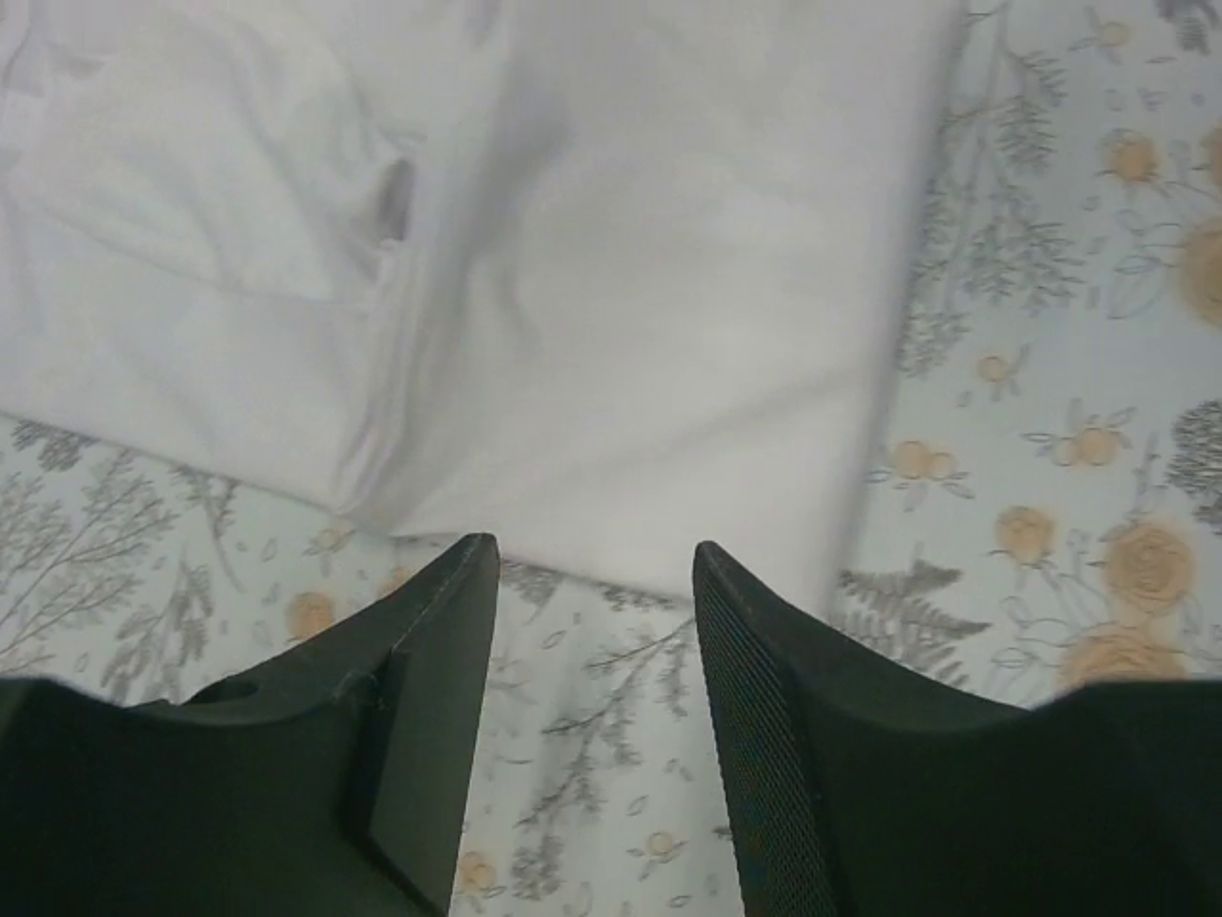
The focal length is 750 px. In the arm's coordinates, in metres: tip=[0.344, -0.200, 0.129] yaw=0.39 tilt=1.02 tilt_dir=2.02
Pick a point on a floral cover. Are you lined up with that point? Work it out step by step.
Floral cover: pixel (1072, 476)
Going straight down, the gripper lands at: (624, 563)
Error right in the picture ≈ 0.152 m
Error up in the picture ≈ 0.028 m
Picture right, in the arm's axes = (cos(yaw), sin(yaw)) = (cos(0.39), sin(0.39)) = (0.925, 0.380)
Picture up, in the arm's axes = (-sin(yaw), cos(yaw)) = (-0.380, 0.925)
Move = error right · picture right + error up · picture up = 0.152 · (0.925, 0.380) + 0.028 · (-0.380, 0.925) = (0.130, 0.084) m
Goal = tip + move = (0.344, -0.200) + (0.130, 0.084) = (0.474, -0.116) m
Length of the move = √(0.130² + 0.084²) = 0.155 m
Lined up (within 0.02 m)? 0.155 ≥ 0.02, so no
